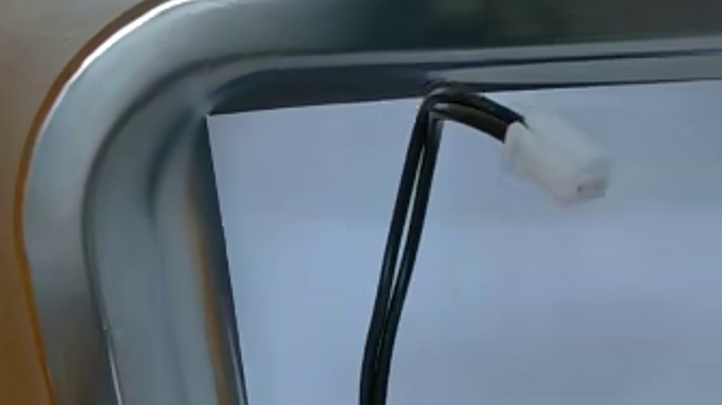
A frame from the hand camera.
One statement says the metal tray located at (117, 199) is right of the image centre; another says it is left. Which should be rejected, the second or the first?
the first
Swinging the camera left or right would put the metal tray located at (117, 199) closer to the centre of view. Which is it?
left
Turning the camera which way, right or left, would succeed in moving the white plug located at (557, 156) toward the centre of the frame?
right
Would you need to add to the white plug located at (557, 156)'s x-coordinate to reach the centre's x?
no
